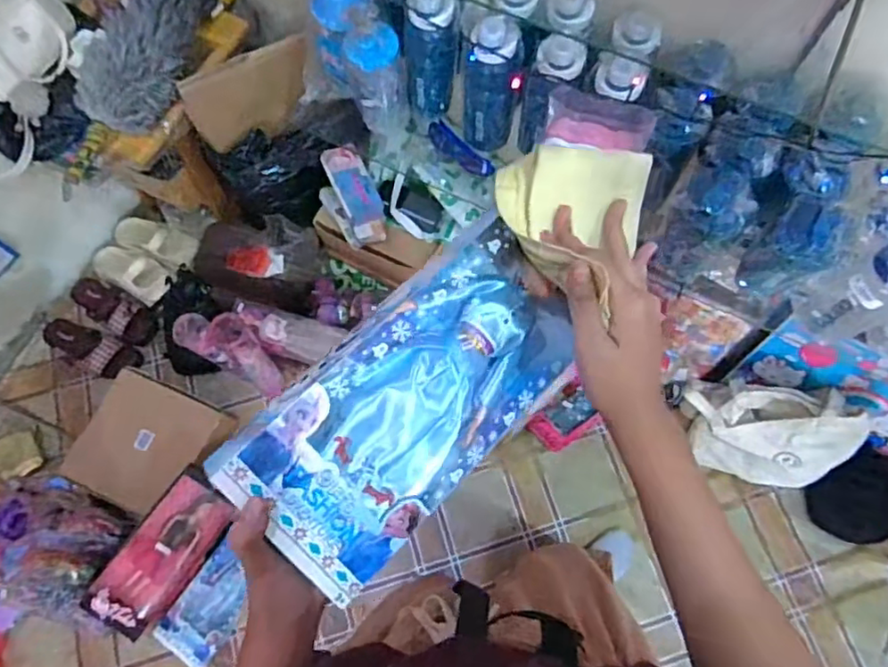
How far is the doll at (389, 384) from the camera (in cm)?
42.6
